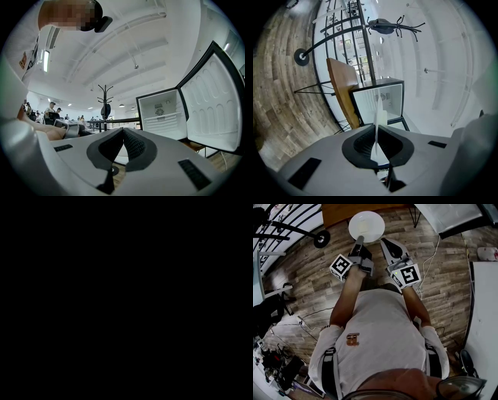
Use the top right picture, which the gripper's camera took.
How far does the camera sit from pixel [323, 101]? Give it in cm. 107.5 centimeters
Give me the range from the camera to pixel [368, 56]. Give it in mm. 942 millimeters
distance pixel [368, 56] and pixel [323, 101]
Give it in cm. 136.1 centimeters
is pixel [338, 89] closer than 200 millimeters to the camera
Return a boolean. false
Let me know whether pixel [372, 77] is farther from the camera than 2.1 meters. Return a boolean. false
